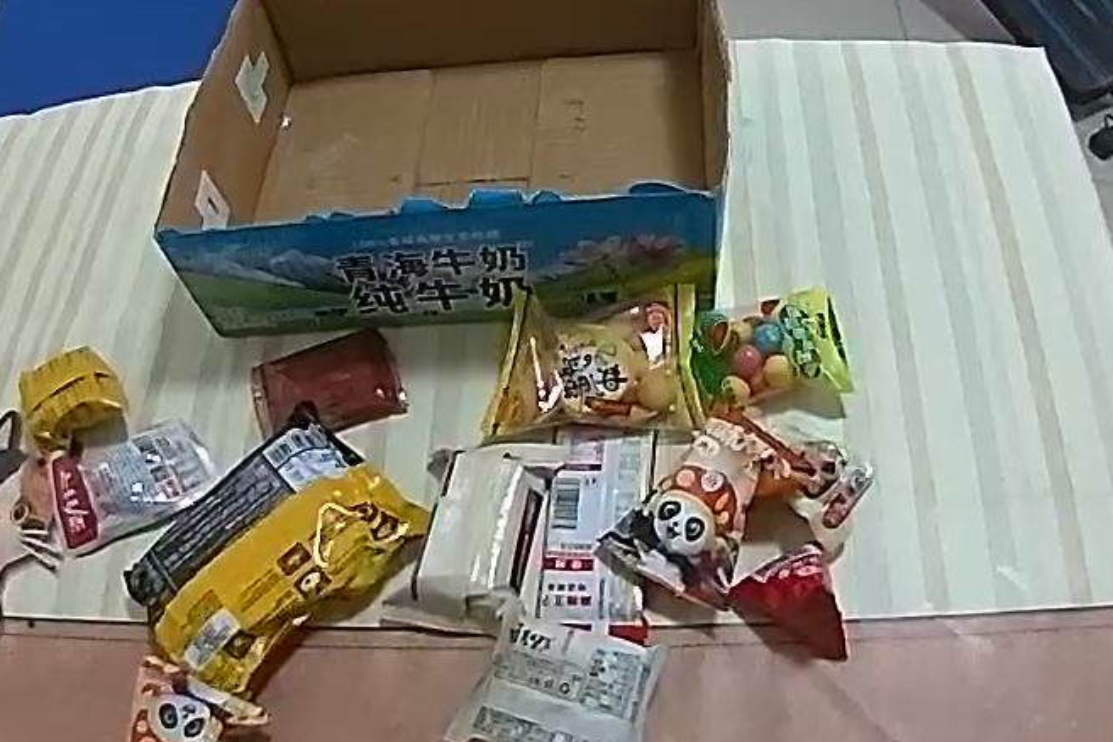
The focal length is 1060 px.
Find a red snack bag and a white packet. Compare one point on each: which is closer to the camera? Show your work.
Red snack bag: at (346, 375), depth ≈ 56.1 cm
White packet: at (563, 697), depth ≈ 46.1 cm
Comparison: 46.1 < 56.1
Closer to the camera: white packet
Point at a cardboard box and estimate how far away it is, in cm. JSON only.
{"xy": [449, 131], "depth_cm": 67.1}
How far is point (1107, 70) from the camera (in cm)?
156.2
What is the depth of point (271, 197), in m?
0.646
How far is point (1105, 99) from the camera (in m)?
1.617
